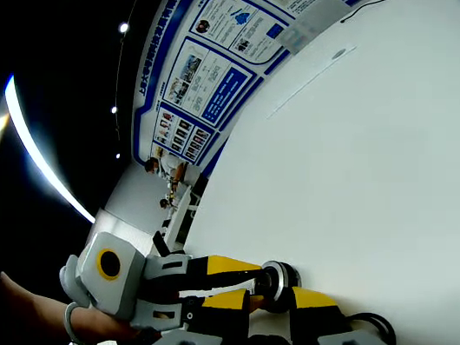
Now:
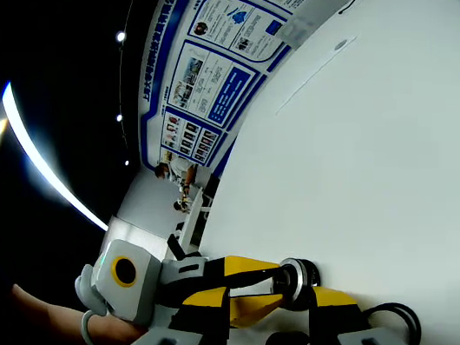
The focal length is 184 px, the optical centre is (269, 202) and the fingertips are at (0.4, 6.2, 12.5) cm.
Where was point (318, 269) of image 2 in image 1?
[300, 273]
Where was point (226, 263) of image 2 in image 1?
[209, 262]
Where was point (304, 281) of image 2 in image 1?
[285, 284]
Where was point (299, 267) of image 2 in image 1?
[280, 269]
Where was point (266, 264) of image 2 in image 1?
[248, 265]
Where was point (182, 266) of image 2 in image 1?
[166, 262]
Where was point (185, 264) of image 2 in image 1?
[169, 261]
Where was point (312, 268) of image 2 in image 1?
[293, 271]
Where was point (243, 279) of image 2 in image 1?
[225, 279]
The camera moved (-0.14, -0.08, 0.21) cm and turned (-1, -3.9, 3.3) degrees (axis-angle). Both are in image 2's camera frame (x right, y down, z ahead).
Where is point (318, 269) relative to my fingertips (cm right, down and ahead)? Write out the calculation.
Match in image 1: (300, 273)
Lens distortion: small
With the camera's turn undone = (300, 273) rotated by (1, 3.9, -3.3) degrees = (317, 268)
Shift in x = 317 - 318 = -1 px, too small to triangulate
Estimated depth ≈ 13.5 cm
Right of the camera ≈ 3.9 cm
Down from the camera ≈ 5.3 cm
Offset = (right, down, depth) - fingertips = (3.9, 5.3, 13.5) - (0.4, 6.2, 12.5) = (3.5, -0.9, 1.0) cm
Would the fingertips close on that exact spot? maybe
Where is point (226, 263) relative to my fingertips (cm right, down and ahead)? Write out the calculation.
Match in image 1: (209, 262)
Lens distortion: small
With the camera's turn undone = (209, 262) rotated by (1, 3.9, -3.3) degrees = (226, 260)
Shift in y = 260 - 263 = -3 px, too small to triangulate
Estimated depth ≈ 15.2 cm
Right of the camera ≈ -3.8 cm
Down from the camera ≈ 5.3 cm
Offset = (right, down, depth) - fingertips = (-3.8, 5.3, 15.2) - (0.4, 6.2, 12.5) = (-4.2, -0.9, 2.7) cm
Would the fingertips close on that exact spot? no
